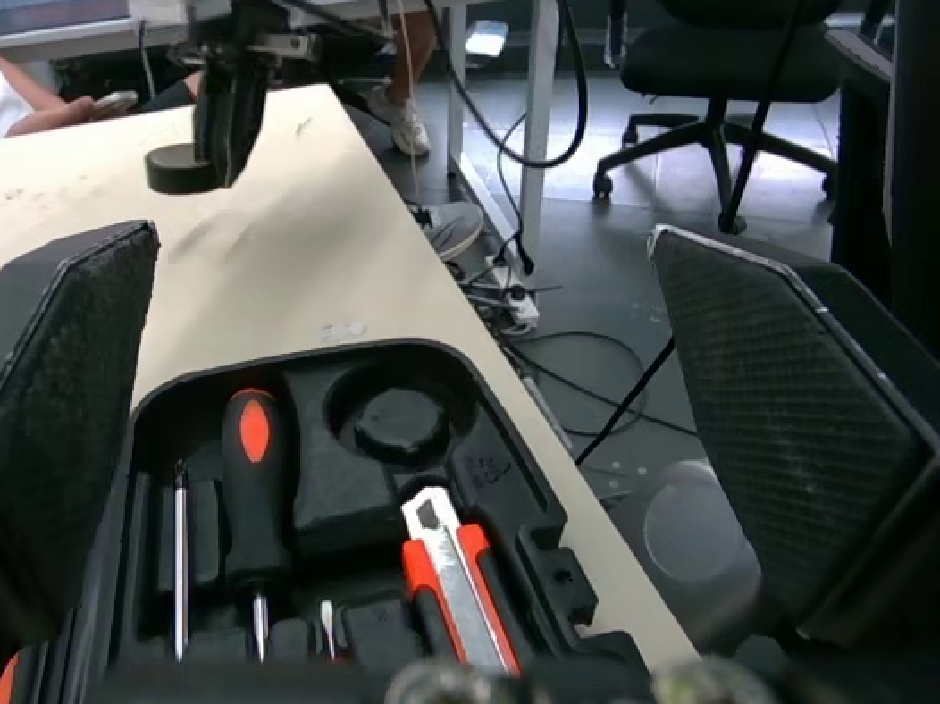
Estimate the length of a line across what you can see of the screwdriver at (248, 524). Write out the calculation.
True span: about 1.9 cm
Opposite edges: (228, 524), (282, 524)
Span in pixels = 282 - 228 = 54 px
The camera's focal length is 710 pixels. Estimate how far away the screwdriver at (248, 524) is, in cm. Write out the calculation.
Depth = focal length * true span / span in pixels = 710 * 1.9 / 54 = 25.0 cm
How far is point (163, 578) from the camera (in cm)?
22.8
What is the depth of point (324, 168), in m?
0.574
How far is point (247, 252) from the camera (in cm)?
46.6
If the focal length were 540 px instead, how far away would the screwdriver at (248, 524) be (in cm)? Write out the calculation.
Depth = focal length * true span / span in pixels = 540 * 1.9 / 54 = 19.0 cm
